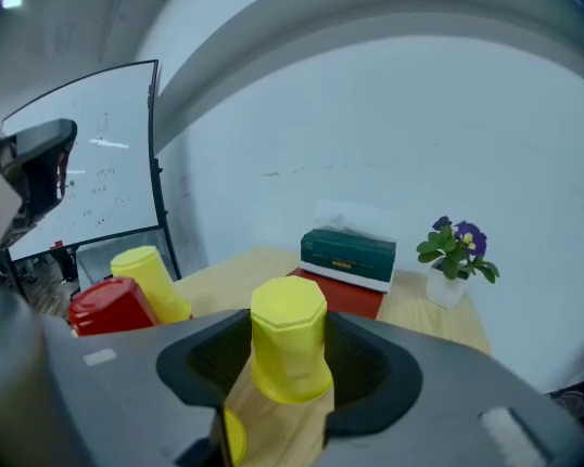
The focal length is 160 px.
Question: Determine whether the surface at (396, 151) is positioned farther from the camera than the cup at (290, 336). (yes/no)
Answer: yes

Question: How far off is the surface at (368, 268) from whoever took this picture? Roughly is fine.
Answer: It's roughly 23 centimeters from the lens.

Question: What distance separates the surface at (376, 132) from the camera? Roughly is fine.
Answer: The camera is 32 centimeters from the surface at (376, 132).

